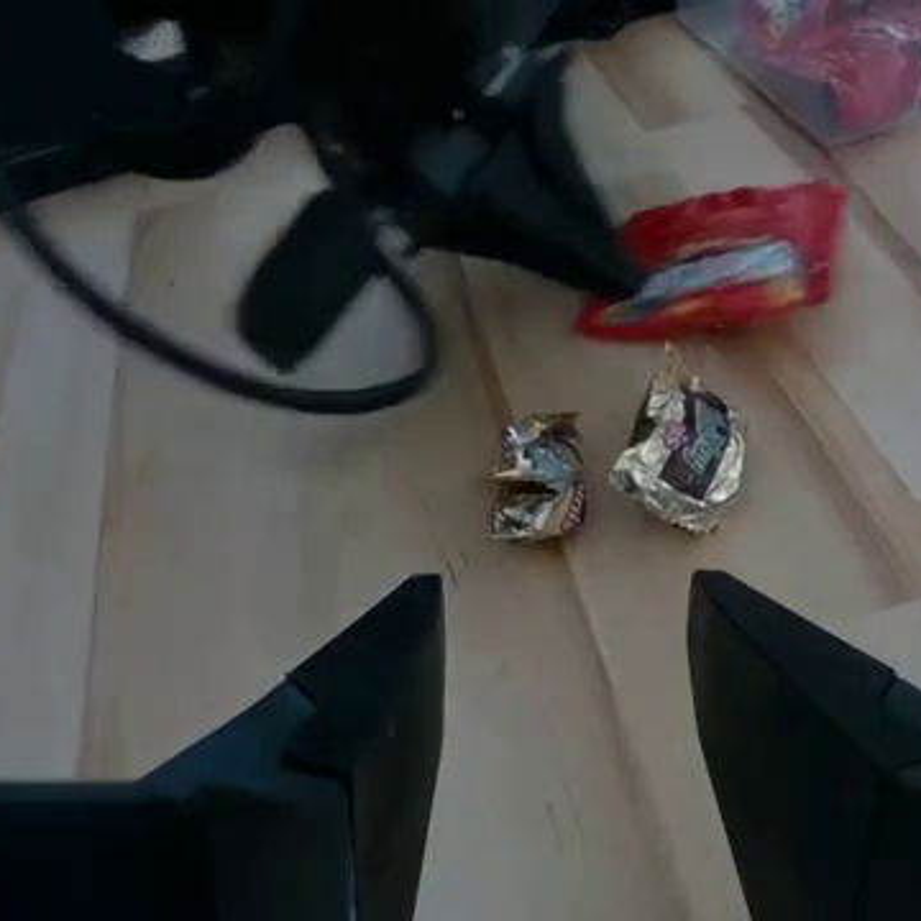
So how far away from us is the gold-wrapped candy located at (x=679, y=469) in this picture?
21.8cm
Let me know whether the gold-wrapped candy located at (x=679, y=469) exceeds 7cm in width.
no
